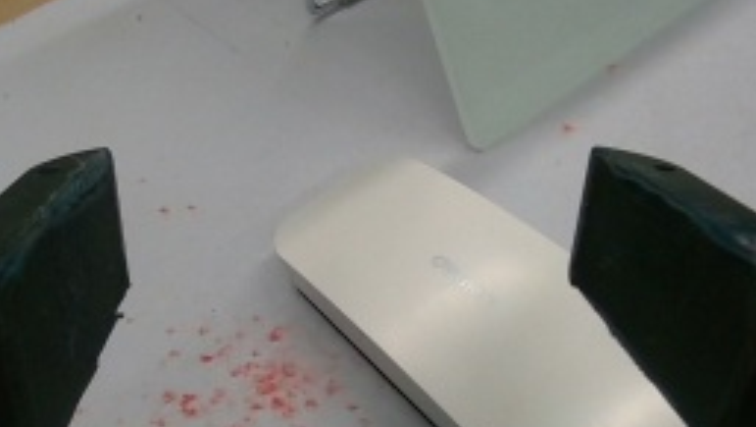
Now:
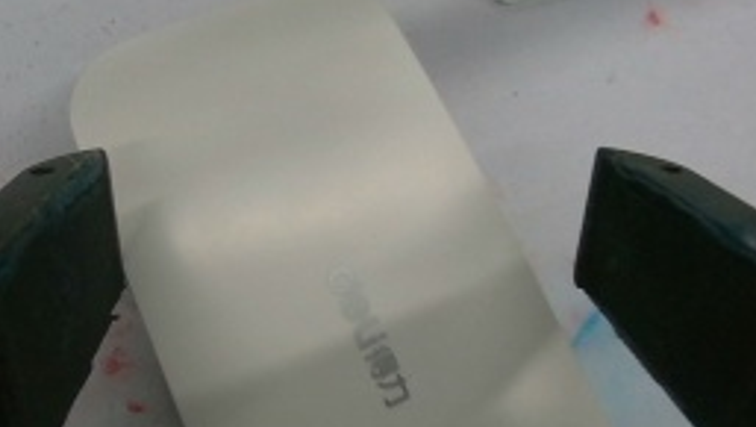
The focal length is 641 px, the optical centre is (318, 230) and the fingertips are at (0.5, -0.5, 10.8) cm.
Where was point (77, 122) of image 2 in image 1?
[284, 252]
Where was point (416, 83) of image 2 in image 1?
[457, 189]
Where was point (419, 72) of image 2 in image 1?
[455, 184]
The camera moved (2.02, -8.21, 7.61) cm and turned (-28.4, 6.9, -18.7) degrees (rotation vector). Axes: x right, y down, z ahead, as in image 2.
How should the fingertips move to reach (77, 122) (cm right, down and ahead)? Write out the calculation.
Same point in image 1: (284, 252)
Lens distortion: small
Corrected for the turn = (284, 252) rotated by (28.4, -6.9, 18.7) degrees = (248, -114)
Disparity in y = -114 - 122 = -236 px
Pixels from centre = -114 - 230 = -344 px
Depth = (focal length × move down - pixels from centre × move ahead) / disparity = (641 × (-8.21) - (-344) × 7.61) / (-236) = (-5262.61 - (-2617.84)) / (-236) = -2644.77 / (-236) = 11.2 cm
Right of the camera = (x - centre x) × depth / focal length = (77 - 318) × 11.2 / 641 = -4.2 cm
Down from the camera = (y - centre y) × depth / focal length = (122 - 230) × 11.2 / 641 = -1.9 cm
From the fingertips = (right, down, depth) - fingertips = (-4.2, -1.9, 11.2) - (0.5, -0.5, 10.8) = (-4.7, -1.4, 0.4) cm
Between the fingers? maybe
